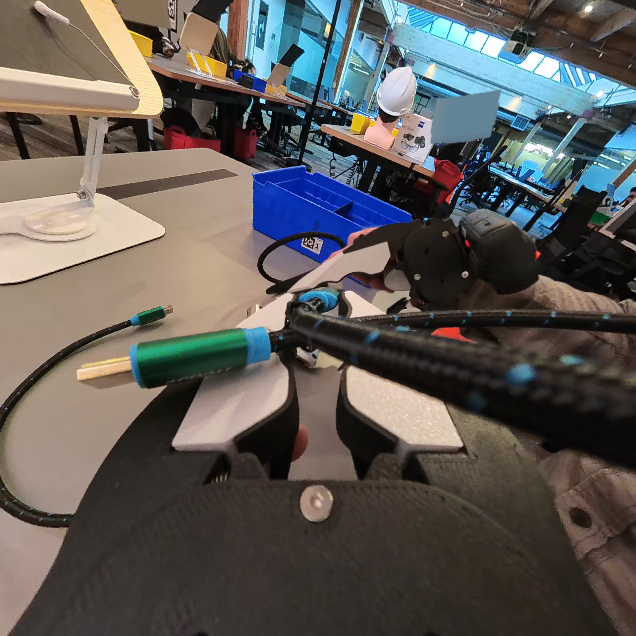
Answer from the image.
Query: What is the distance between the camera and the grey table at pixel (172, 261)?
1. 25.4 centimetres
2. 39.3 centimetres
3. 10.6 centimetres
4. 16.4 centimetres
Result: 2. 39.3 centimetres
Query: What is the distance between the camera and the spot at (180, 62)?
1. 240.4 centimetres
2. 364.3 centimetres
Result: 1. 240.4 centimetres
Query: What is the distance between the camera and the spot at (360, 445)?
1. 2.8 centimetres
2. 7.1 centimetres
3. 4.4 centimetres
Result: 2. 7.1 centimetres
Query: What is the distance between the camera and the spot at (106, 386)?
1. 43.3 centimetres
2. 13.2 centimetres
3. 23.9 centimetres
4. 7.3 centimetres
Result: 4. 7.3 centimetres
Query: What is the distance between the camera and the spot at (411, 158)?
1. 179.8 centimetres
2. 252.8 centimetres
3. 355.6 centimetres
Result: 1. 179.8 centimetres
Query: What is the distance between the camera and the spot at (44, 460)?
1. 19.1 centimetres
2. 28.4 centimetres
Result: 1. 19.1 centimetres
